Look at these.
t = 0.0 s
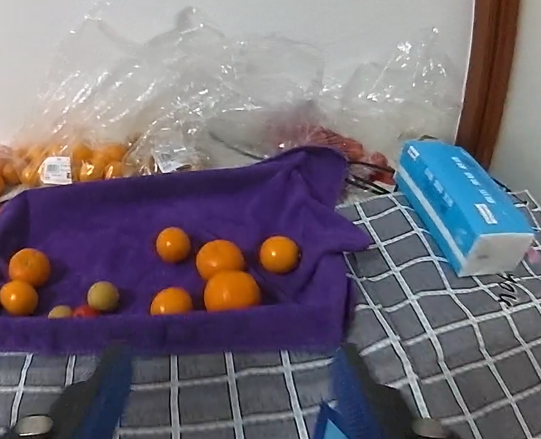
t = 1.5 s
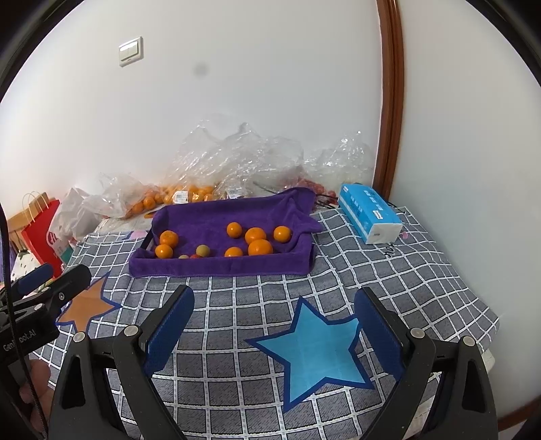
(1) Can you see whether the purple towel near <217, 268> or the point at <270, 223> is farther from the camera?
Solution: the point at <270, 223>
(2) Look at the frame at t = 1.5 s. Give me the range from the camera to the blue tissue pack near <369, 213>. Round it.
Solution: 15 inches
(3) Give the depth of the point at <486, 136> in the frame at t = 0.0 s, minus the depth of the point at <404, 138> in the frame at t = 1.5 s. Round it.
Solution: 3 inches
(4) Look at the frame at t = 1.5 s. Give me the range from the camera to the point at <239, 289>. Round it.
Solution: 13 inches
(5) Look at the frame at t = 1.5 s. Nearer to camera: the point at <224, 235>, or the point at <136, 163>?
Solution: the point at <224, 235>
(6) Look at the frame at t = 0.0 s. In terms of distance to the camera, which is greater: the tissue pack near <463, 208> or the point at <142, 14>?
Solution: the point at <142, 14>
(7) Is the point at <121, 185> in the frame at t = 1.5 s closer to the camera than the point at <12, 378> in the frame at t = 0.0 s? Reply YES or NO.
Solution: NO
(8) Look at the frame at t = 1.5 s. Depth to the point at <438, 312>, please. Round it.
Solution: 9 inches
